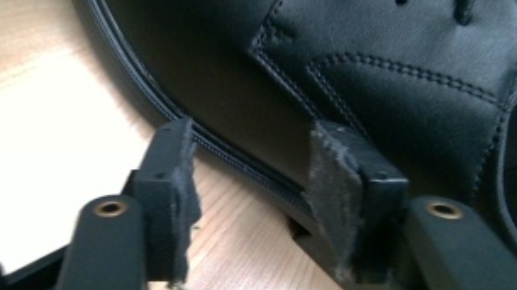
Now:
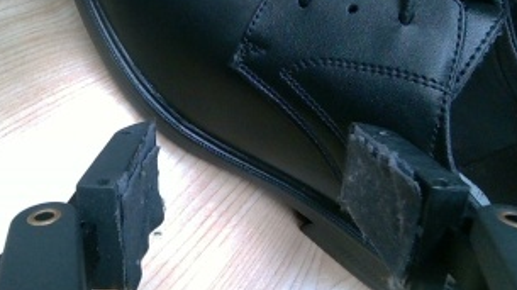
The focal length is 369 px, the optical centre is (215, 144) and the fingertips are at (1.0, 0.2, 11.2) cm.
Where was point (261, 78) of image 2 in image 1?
[283, 71]
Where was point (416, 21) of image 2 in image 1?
[474, 22]
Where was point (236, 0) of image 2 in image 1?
out of view
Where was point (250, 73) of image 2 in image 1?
[269, 63]
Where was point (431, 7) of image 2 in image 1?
[493, 8]
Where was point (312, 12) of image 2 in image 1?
out of view
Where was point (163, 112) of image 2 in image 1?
[155, 98]
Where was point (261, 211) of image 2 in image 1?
[254, 217]
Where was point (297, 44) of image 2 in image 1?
[331, 35]
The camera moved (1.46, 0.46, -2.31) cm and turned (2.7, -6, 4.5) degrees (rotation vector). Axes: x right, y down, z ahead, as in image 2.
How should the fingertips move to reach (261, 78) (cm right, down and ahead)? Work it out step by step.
Same point in image 1: (283, 71)
Lens distortion: small
Corrected for the turn = (283, 71) rotated by (-2.7, 6, -4.5) degrees = (318, 81)
Disparity in x = 318 - 261 = 57 px
Pixels from centre = 318 - 215 = 103 px
Depth = (focal length * move right - pixels from centre * move ahead) / disparity = (369 * 1.46 - 103 * (-2.31)) / 57 = (538.74 - (-237.93)) / 57 = 776.67 / 57 = 13.6 cm
Right of the camera = (x - centre x) * depth / focal length = (261 - 215) * 13.6 / 369 = 1.7 cm
Down from the camera = (y - centre y) * depth / focal length = (78 - 144) * 13.6 / 369 = -2.4 cm
From the fingertips = (right, down, depth) - fingertips = (1.7, -2.4, 13.6) - (1.0, 0.2, 11.2) = (0.7, -2.6, 2.4) cm
Between the fingers? no
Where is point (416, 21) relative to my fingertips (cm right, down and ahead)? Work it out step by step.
Same point in image 1: (474, 22)
Lens distortion: small
Corrected for the turn = (474, 22) rotated by (-2.7, 6, -4.5) degrees = (521, 9)
Disparity in x = 521 - 416 = 105 px
Pixels from centre = 521 - 215 = 306 px
Depth = (focal length * move right - pixels from centre * move ahead) / disparity = (369 * 1.46 - 306 * (-2.31)) / 105 = (538.74 - (-706.86)) / 105 = 1245.6 / 105 = 11.9 cm
Right of the camera = (x - centre x) * depth / focal length = (416 - 215) * 11.9 / 369 = 6.5 cm
Down from the camera = (y - centre y) * depth / focal length = (21 - 144) * 11.9 / 369 = -4.0 cm
From the fingertips = (right, down, depth) - fingertips = (6.5, -4.0, 11.9) - (1.0, 0.2, 11.2) = (5.5, -4.2, 0.7) cm
Between the fingers? no
